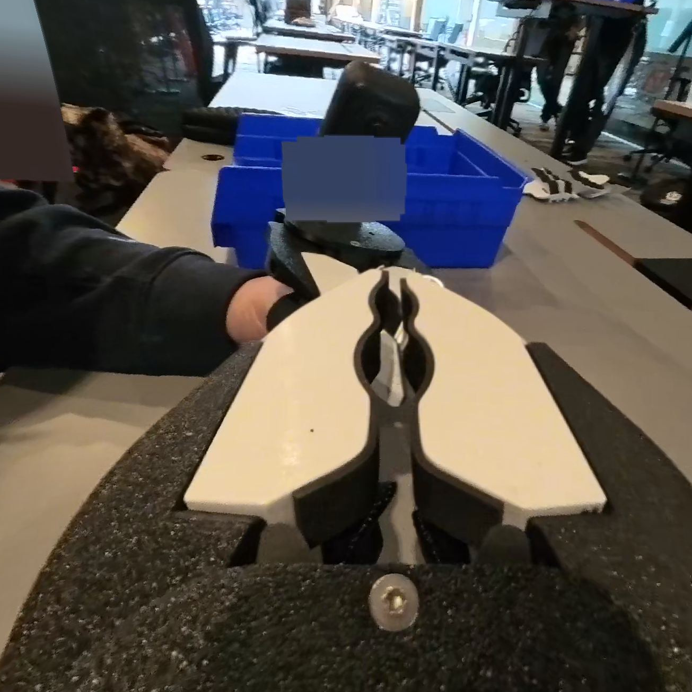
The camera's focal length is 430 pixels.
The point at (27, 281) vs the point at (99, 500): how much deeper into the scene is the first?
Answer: ~0.224 m
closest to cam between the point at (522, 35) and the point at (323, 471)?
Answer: the point at (323, 471)
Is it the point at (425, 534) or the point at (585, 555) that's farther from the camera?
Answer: the point at (425, 534)
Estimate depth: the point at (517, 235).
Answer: ~0.525 m
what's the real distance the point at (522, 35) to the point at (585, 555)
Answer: ~4.535 m
